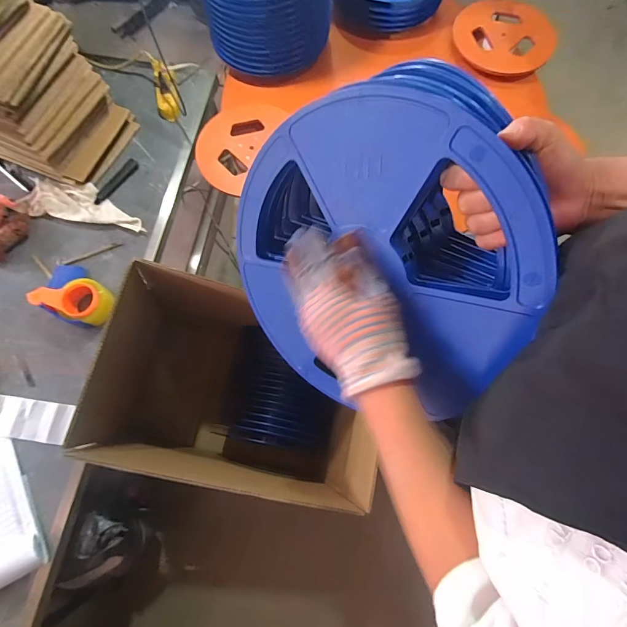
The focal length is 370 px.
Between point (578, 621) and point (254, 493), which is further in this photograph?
point (254, 493)

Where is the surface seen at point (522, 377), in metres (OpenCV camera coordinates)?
(0.136, 0.042, 0.240)

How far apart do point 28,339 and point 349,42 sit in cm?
112.1

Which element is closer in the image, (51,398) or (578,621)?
(578,621)

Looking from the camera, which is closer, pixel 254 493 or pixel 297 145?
pixel 297 145

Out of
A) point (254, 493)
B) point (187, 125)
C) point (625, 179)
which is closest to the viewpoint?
point (625, 179)

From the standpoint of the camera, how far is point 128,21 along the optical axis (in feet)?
5.194

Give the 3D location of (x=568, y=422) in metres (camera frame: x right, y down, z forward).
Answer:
(0.137, 0.059, 0.198)

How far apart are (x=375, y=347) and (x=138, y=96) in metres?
1.093

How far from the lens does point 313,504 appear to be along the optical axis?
0.663 metres

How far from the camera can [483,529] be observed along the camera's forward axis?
0.775ft

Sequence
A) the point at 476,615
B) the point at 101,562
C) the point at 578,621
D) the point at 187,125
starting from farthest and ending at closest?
1. the point at 187,125
2. the point at 101,562
3. the point at 476,615
4. the point at 578,621

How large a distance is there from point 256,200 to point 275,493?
537 mm

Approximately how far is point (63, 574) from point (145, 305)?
0.616 metres

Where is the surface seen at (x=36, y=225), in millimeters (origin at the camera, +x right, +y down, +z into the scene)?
(-695, -221, 922)

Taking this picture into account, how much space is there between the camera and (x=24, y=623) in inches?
27.09

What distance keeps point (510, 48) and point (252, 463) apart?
1.336 meters

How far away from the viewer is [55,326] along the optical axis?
0.860 m

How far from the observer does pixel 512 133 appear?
0.262 meters

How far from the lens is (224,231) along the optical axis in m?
1.297

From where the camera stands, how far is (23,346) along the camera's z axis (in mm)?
851

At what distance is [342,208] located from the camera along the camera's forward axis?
0.347 meters

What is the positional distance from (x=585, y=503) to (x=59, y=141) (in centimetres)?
111.0
